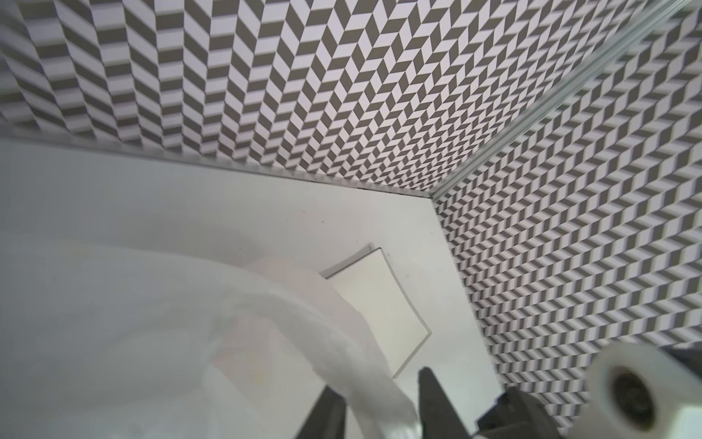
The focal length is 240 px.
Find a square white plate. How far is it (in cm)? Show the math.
Pixel: (379, 315)
Edges: (353, 262), (414, 352)
Size in pixels = sqrt((414 - 353)^2 + (352 - 262)^2) = 109 px
True size ≈ 22.4 cm
Depth = focal length * true size / size in pixels = 240 * 22.4 / 109 = 49.3 cm
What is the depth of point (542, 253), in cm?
63.0
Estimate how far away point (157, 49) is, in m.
0.29
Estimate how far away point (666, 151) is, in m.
0.47
